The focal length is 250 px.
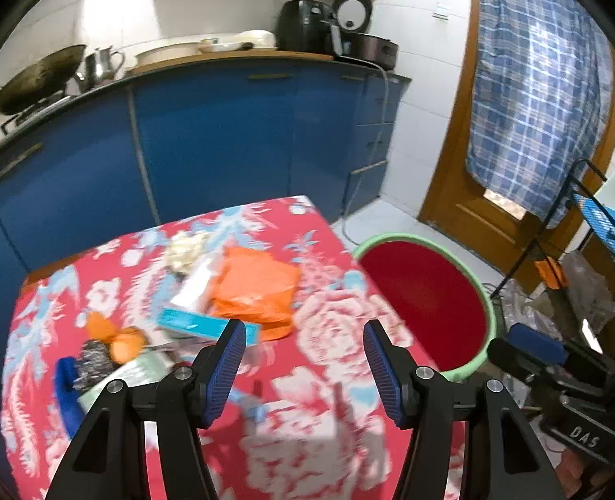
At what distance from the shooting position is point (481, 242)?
1152 millimetres

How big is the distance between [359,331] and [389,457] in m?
0.132

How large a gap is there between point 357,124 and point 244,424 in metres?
1.074

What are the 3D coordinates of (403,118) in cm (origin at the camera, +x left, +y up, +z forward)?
(-52.3, 72.4, 115.2)

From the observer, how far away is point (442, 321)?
0.415m

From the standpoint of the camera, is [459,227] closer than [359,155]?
No

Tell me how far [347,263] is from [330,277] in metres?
0.034

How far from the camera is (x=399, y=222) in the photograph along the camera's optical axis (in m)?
1.363

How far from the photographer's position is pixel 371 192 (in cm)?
139.2

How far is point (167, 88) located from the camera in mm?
391

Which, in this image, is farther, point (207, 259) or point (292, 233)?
point (292, 233)

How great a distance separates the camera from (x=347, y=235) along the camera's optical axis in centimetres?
122.6

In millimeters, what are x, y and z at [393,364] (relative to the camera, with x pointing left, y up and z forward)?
(-32, -42, 81)

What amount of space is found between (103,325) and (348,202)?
3.902 ft

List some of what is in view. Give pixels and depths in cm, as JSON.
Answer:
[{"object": "teal box", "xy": [199, 326], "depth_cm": 18.0}, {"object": "table", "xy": [320, 439], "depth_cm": 16.2}, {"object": "orange bag", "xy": [255, 293], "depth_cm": 24.4}]

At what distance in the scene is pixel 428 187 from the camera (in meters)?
1.261

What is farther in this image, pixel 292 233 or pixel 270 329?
pixel 292 233

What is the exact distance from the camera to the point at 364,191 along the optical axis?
132.6 centimetres
